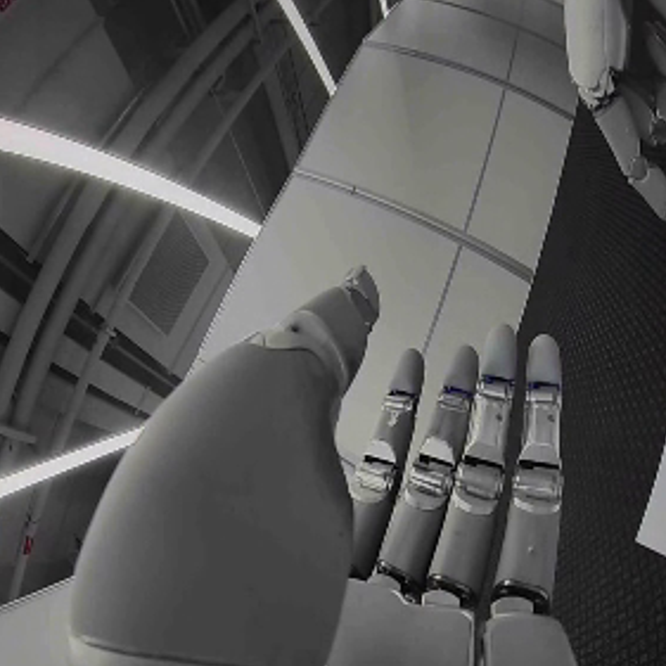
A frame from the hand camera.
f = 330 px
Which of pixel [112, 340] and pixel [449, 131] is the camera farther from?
pixel [112, 340]
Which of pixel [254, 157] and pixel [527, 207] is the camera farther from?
pixel [254, 157]
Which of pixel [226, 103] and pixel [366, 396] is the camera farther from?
pixel [226, 103]
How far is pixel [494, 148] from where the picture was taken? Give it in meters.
1.29m
